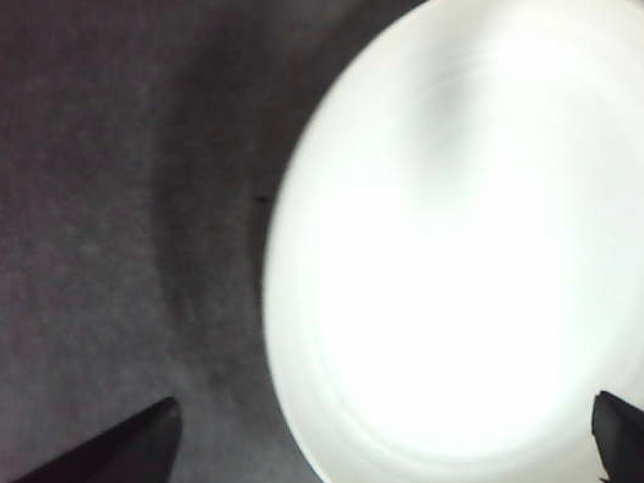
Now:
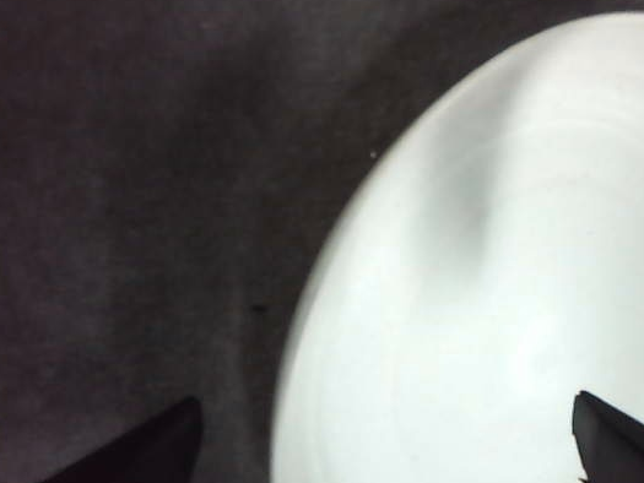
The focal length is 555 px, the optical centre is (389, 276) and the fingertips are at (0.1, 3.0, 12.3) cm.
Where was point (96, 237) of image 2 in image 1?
[142, 129]
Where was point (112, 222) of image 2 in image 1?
[155, 117]
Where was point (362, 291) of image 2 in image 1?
[342, 187]
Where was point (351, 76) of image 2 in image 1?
[332, 22]
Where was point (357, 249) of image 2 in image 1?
[334, 146]
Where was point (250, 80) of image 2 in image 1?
[255, 22]
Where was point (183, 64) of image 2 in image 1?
[207, 8]
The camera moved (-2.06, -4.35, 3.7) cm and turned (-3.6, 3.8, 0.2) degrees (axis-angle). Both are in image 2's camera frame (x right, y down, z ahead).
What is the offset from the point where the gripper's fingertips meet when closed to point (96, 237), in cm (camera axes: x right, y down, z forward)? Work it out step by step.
Match in image 1: (142, 129)
Lens distortion: small
With the camera's turn undone = (142, 129) rotated by (3.6, -3.8, -0.2) degrees = (91, 86)
Shift in y = 86 − 237 = -151 px
Pixels from centre = 86 − 276 = -190 px
Depth = (focal length × move down − pixels from centre × move ahead) / shift = (555 × (-4.35) − (-190) × 3.7) / (-151) = (-2414.25 − (-703)) / (-151) = -1711.25 / (-151) = 11.3 cm
Right of the camera = (x − centre x) × depth / focal length = (96 − 389) × 11.3 / 555 = -6.0 cm
Down from the camera = (y − centre y) × depth / focal length = (237 − 276) × 11.3 / 555 = -0.8 cm
From the fingertips = (right, down, depth) − fingertips = (-6.0, -0.8, 11.3) − (0.1, 3.0, 12.3) = (-6.1, -3.8, -1.0) cm
If I closed now, would that point be between the fingertips? no
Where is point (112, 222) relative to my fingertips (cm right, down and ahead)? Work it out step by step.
Match in image 1: (155, 117)
Lens distortion: small
With the camera's turn undone = (155, 117) rotated by (3.6, -3.8, -0.2) degrees = (104, 74)
Shift in y = 74 − 222 = -148 px
Pixels from centre = 74 − 276 = -202 px
Depth = (focal length × move down − pixels from centre × move ahead) / shift = (555 × (-4.35) − (-202) × 3.7) / (-148) = (-2414.25 − (-747.4)) / (-148) = -1666.85 / (-148) = 11.3 cm
Right of the camera = (x − centre x) × depth / focal length = (112 − 389) × 11.3 / 555 = -5.6 cm
Down from the camera = (y − centre y) × depth / focal length = (222 − 276) × 11.3 / 555 = -1.1 cm
From the fingertips = (right, down, depth) − fingertips = (-5.6, -1.1, 11.3) − (0.1, 3.0, 12.3) = (-5.7, -4.1, -1.0) cm
If I closed now, would that point be between the fingertips? no
